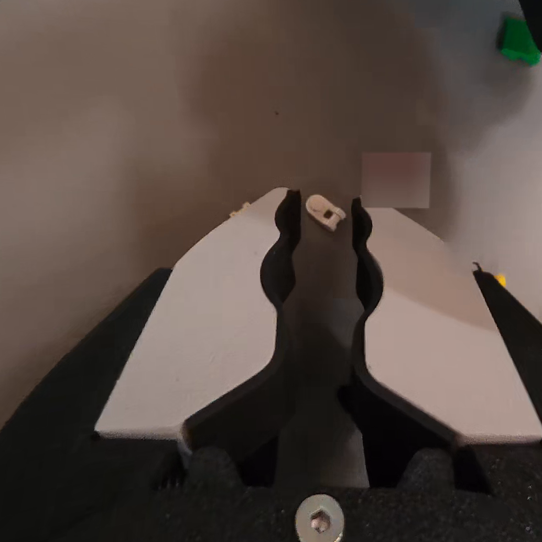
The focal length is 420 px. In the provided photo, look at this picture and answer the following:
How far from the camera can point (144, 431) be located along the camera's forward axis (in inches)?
2.68

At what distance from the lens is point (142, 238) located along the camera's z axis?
0.15 meters

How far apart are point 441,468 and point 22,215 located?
151 millimetres

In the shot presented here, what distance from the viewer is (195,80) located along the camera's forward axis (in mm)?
160

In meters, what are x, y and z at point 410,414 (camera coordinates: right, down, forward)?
(0.022, 0.022, 0.065)

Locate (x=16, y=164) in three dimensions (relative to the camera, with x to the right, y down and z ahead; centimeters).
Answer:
(-8.7, -3.8, 15.7)

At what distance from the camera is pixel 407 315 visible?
0.08m

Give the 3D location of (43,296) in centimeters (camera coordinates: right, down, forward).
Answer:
(-7.2, 0.7, 15.0)

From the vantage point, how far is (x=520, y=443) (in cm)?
6.0

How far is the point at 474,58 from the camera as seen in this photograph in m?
0.16

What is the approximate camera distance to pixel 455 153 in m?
0.15

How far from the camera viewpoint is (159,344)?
0.266 ft

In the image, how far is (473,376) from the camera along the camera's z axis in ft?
0.23
